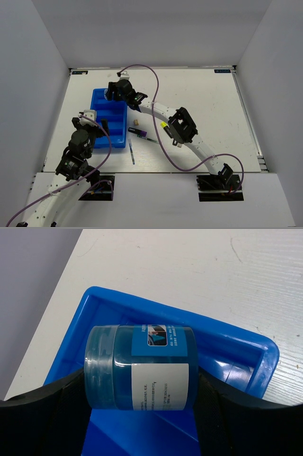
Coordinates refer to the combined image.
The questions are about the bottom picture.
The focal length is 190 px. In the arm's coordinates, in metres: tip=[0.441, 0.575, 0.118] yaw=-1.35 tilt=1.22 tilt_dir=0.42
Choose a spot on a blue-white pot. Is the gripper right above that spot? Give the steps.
Blue-white pot: at (139, 349)
Going straight down, the gripper lands at: (143, 365)
Error right in the picture ≈ 0.021 m, ignoring height (the point only appears left of the landing spot because of the viewpoint)
Error up in the picture ≈ 0.001 m
Picture right, in the arm's axes = (cos(yaw), sin(yaw)) = (cos(-1.35), sin(-1.35)) = (0.219, -0.976)
Picture up, in the arm's axes = (-sin(yaw), cos(yaw)) = (0.976, 0.219)
Move = error right * picture right + error up * picture up = 0.021 * (0.219, -0.976) + 0.001 * (0.976, 0.219) = (0.006, -0.020) m
New position = tip + move = (0.441, 0.575) + (0.006, -0.020) = (0.447, 0.555) m
Distance to move = sqrt(0.006^2 + (-0.020)^2) = 0.021 m
Lined up (within 0.02 m)? 0.021 >= 0.02, so no
